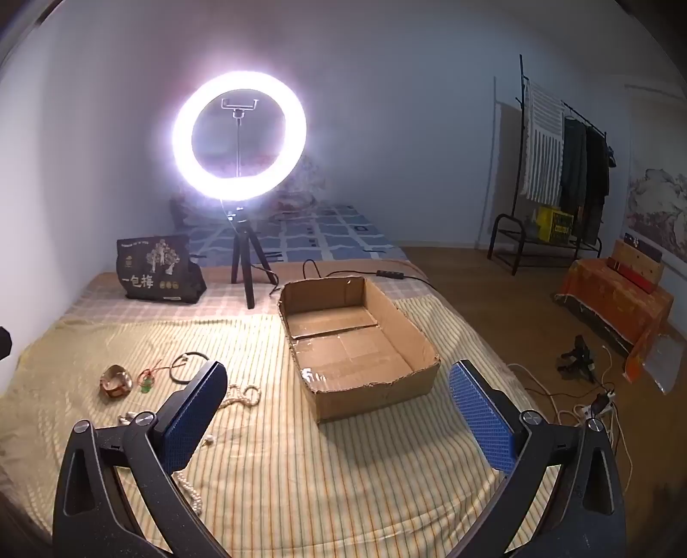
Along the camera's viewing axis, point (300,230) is 109.9 centimetres out.
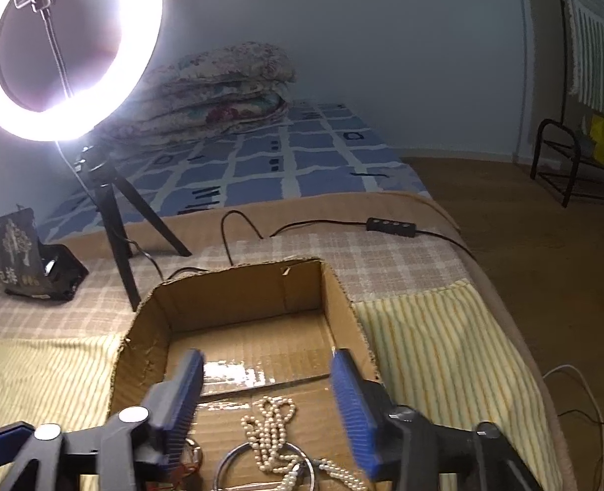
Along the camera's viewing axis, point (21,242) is 29.9 centimetres out.
